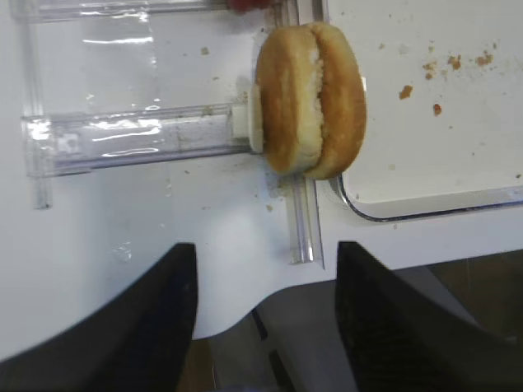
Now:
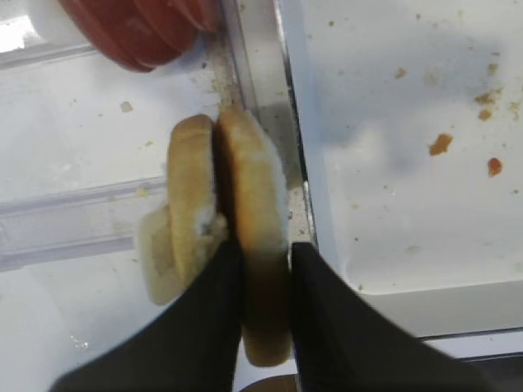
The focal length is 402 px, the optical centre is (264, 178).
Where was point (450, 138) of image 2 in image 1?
[411, 88]
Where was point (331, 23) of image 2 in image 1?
[343, 13]
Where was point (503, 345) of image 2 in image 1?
[456, 250]
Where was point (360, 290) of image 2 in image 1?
[357, 199]
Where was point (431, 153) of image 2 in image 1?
[401, 97]
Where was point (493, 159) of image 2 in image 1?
[436, 104]
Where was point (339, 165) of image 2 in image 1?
hidden
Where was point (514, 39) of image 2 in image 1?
[440, 33]
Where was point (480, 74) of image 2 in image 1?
[424, 51]
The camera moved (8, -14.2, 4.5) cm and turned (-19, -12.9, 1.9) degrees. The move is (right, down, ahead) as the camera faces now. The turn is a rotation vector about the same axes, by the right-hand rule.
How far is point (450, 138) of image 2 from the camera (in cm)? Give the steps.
In image 1: (411, 88)
Lens distortion: small
With the camera's turn undone = (411, 88) rotated by (19, 12.9, -1.9) degrees = (555, -103)
Shift in y = -103 - 138 = -241 px
Pixels from centre = -103 - 178 = -281 px
Depth = (focal length · move down - pixels from centre · move ahead) / shift = (402 · (-14.2) - (-281) · 4.5) / (-241) = (-5708.4 - (-1264.5)) / (-241) = -4443.9 / (-241) = 18.4 cm
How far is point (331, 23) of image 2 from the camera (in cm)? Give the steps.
In image 1: (343, 13)
Lens distortion: small
With the camera's turn undone = (343, 13) rotated by (19, 12.9, -1.9) degrees = (467, -207)
Shift in y = -207 - 23 = -230 px
Pixels from centre = -207 - 178 = -385 px
Depth = (focal length · move down - pixels from centre · move ahead) / shift = (402 · (-14.2) - (-385) · 4.5) / (-230) = (-5708.4 - (-1732.5)) / (-230) = -3975.9 / (-230) = 17.3 cm
